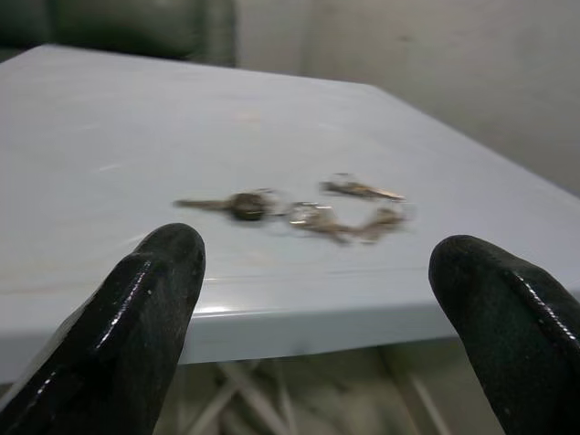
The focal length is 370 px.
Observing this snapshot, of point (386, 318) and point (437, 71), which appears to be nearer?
point (386, 318)

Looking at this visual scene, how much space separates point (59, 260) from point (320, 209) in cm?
19.7

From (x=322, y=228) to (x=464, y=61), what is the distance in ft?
2.492

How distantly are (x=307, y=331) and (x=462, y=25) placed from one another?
0.896 m

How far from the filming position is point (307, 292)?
9.23 inches

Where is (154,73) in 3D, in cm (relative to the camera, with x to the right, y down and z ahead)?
(-28.7, -30.5, 78.6)

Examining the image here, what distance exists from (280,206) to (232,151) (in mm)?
130

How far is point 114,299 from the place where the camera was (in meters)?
0.065

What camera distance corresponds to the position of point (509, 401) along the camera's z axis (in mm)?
71

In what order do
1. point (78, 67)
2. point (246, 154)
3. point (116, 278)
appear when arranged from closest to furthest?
point (116, 278)
point (246, 154)
point (78, 67)

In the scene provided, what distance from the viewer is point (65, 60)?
79.8 centimetres

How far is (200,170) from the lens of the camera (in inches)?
14.10

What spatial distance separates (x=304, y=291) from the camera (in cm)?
23.5

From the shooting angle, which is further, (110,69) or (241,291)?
(110,69)

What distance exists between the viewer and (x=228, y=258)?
0.827ft

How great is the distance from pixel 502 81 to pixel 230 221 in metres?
0.800

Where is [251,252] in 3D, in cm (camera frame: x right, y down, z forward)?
(-2.7, 2.5, 26.1)

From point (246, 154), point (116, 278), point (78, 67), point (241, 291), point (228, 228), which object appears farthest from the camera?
point (78, 67)

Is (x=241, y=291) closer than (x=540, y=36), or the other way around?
(x=241, y=291)

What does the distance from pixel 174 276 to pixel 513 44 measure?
97.6cm

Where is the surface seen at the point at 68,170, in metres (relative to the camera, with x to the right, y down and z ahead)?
(-0.191, -0.040, 0.319)

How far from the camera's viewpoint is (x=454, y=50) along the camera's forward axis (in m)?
0.860

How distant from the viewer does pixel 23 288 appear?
0.661ft
